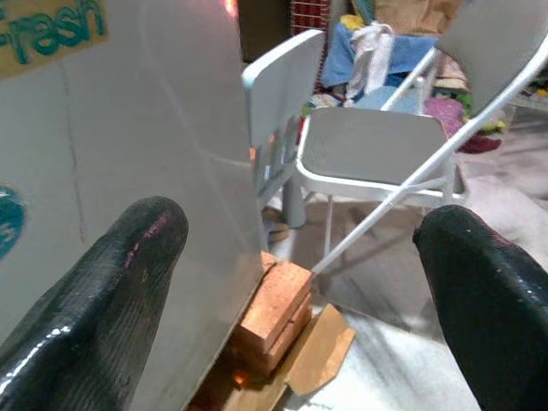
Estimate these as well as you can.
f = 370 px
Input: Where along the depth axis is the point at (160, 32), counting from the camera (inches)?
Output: 15.2 in.
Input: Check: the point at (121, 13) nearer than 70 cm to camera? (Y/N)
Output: Y.
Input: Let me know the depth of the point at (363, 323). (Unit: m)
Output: 0.987 m.
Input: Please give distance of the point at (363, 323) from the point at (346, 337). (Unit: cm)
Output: 7.3 cm.
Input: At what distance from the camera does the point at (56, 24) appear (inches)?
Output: 11.1 in.
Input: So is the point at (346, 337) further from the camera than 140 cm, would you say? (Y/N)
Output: N.
